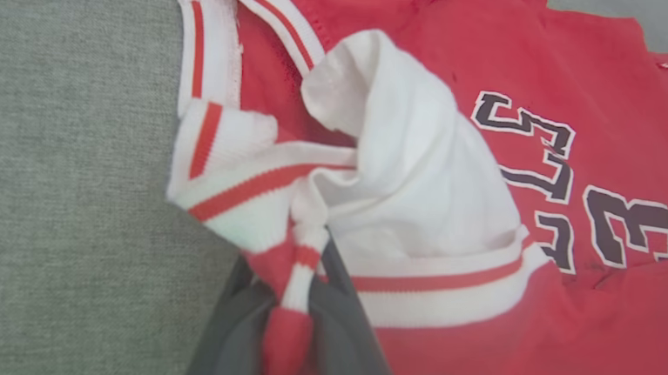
Operator: Estimate the camera's range to pixel (176, 32).
A) 638 mm B) 90 mm C) 332 mm D) 172 mm
Robot: D
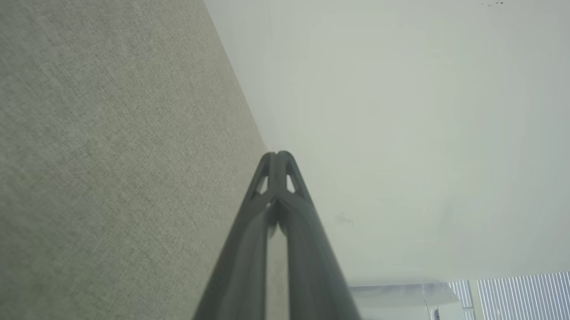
Operator: Estimate the camera's range to the pale wall seen at (426, 92).
A) 391 mm B) 620 mm
Robot: B
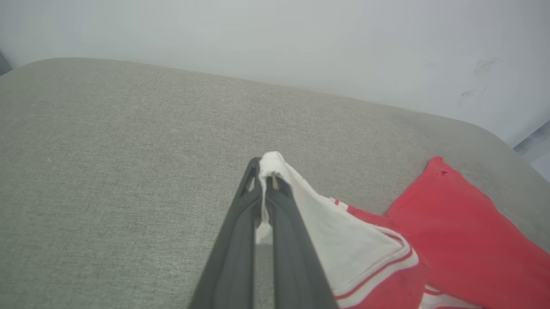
Operator: Estimate the camera's range to pixel (64, 154).
A) 214 mm B) 139 mm
Robot: A
